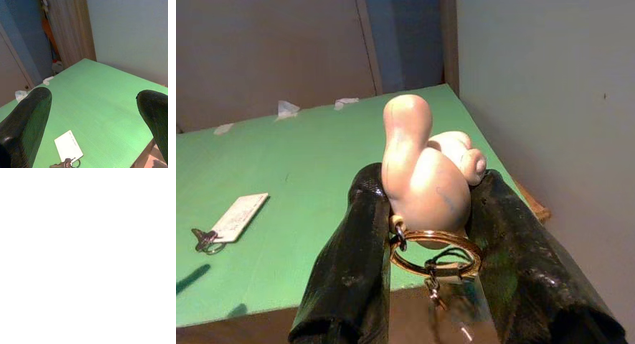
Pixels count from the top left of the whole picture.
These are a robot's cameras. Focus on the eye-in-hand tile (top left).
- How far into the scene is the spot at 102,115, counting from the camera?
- 40.2 cm
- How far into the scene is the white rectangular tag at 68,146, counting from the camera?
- 34.7 cm
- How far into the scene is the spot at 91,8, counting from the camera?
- 53.1 cm
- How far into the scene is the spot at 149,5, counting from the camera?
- 39.0 cm
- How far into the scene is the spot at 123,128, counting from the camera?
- 35.5 cm
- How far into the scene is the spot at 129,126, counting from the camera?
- 35.6 cm
